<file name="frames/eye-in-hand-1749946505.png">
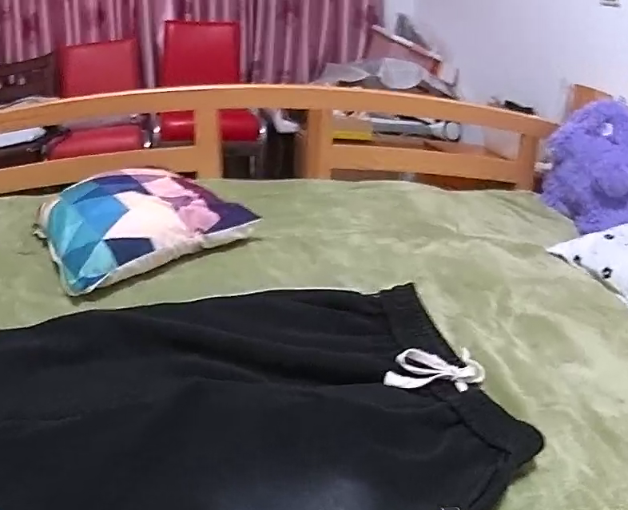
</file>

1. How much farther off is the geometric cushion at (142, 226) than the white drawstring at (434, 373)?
215 mm.
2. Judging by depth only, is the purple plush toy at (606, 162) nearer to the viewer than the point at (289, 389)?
No.
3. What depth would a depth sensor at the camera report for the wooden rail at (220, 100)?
1115 mm.
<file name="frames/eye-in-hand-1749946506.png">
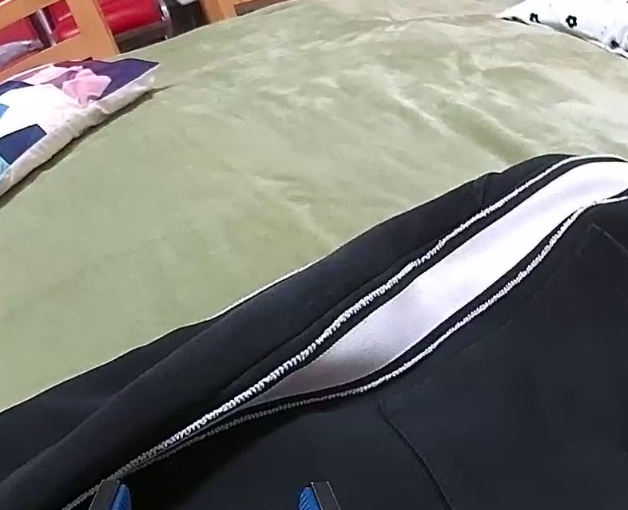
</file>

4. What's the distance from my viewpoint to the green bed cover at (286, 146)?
500 mm.
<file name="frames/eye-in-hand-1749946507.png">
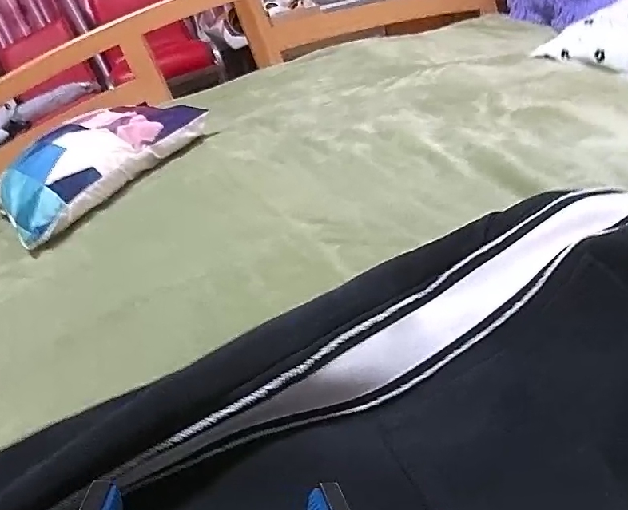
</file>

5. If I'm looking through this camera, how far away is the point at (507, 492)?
193 mm.
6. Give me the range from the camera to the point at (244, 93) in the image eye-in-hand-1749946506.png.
652 mm.
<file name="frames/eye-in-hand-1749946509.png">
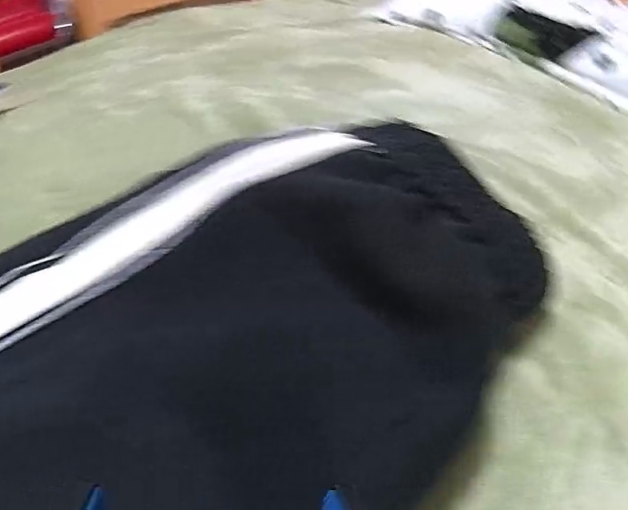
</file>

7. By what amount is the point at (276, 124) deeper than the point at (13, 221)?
82 mm.
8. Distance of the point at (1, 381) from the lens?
197 mm.
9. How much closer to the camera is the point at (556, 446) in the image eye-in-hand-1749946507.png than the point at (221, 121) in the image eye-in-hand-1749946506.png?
379 mm.
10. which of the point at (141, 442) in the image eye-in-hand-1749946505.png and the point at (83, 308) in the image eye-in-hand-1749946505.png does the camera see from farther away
The point at (83, 308) in the image eye-in-hand-1749946505.png.
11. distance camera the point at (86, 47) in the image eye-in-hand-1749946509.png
923 mm.
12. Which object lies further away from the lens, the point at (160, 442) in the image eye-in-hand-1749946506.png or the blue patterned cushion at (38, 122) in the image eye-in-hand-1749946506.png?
The blue patterned cushion at (38, 122) in the image eye-in-hand-1749946506.png.
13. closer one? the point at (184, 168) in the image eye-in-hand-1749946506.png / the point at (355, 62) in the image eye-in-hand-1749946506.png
The point at (184, 168) in the image eye-in-hand-1749946506.png.
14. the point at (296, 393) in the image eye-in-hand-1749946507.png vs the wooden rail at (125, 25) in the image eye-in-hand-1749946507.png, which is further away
The wooden rail at (125, 25) in the image eye-in-hand-1749946507.png.
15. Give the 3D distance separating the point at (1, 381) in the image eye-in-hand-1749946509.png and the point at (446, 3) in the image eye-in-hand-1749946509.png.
921 mm.
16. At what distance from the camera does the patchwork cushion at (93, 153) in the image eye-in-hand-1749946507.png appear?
686 mm.
